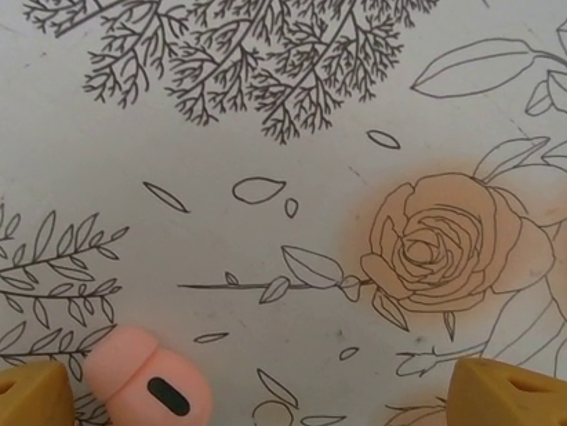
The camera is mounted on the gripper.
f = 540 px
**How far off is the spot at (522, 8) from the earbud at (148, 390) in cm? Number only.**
8.5

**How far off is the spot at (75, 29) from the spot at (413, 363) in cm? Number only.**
8.2

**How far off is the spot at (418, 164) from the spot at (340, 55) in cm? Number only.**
2.3

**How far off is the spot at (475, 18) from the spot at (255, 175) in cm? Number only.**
4.3

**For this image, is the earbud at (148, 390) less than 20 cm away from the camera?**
yes

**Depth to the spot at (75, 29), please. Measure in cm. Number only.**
8.0

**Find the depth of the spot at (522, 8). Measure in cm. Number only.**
8.7

